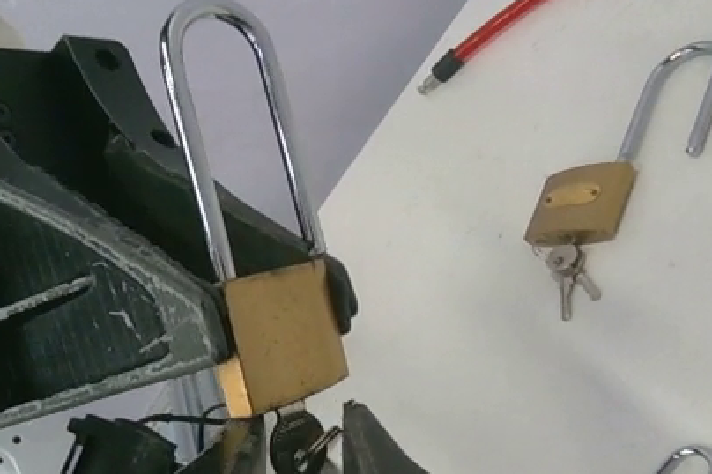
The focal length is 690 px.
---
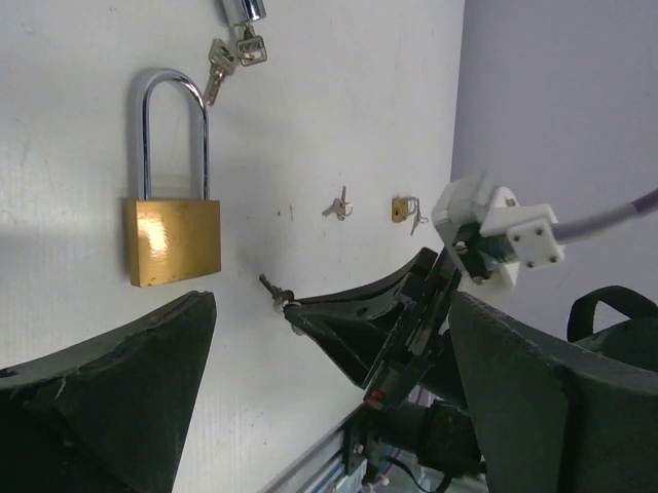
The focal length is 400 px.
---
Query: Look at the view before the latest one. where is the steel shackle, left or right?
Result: Left
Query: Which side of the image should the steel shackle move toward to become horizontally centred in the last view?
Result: Right
